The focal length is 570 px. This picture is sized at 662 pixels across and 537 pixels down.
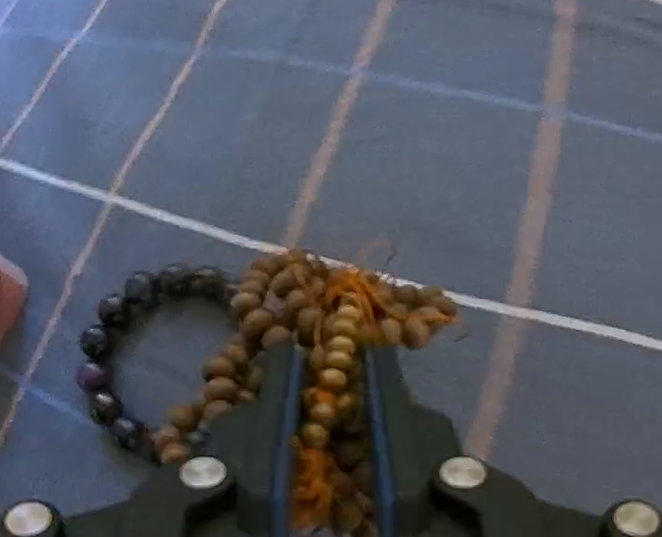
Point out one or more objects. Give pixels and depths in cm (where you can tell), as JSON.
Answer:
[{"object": "dark bead bracelet", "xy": [130, 358]}, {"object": "blue checked cloth", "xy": [623, 163], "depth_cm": 21.0}, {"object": "brown wooden bead strand", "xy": [335, 330]}]

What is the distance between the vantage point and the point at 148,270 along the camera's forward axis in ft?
0.751

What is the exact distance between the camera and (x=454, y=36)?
250 millimetres

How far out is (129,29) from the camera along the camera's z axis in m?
0.293

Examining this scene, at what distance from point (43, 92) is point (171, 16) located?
8.7cm

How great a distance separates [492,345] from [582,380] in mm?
35

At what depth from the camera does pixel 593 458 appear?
0.558 ft

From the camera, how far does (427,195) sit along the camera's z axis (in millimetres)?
221

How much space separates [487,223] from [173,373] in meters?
0.133

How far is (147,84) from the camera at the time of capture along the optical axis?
27.2cm

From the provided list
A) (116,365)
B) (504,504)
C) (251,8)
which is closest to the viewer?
(504,504)

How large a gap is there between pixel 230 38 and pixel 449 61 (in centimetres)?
11.3

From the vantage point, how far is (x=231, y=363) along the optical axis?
13.9 cm

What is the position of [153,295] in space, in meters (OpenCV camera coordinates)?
(-0.071, 0.012, 0.221)

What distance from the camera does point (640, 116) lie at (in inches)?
8.53

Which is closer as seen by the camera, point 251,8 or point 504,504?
point 504,504

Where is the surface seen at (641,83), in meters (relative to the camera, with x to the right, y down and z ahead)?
(0.143, -0.082, 0.223)

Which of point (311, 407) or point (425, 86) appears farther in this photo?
point (425, 86)
